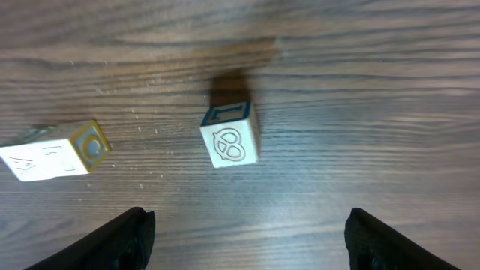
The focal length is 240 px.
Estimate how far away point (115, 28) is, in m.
0.147
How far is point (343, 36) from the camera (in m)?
0.136
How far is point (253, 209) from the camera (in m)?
0.211
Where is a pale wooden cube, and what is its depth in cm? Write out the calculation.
Position in the image: (229, 128)
Endpoints: (225, 105), (235, 165)
Apparent span = sqrt((235 - 225)^2 + (165 - 105)^2) = 61 px
Physical span: about 3.8 cm
Distance from the camera = focal length * physical span / apparent span = 240 * 3.8 / 61 = 15.0 cm
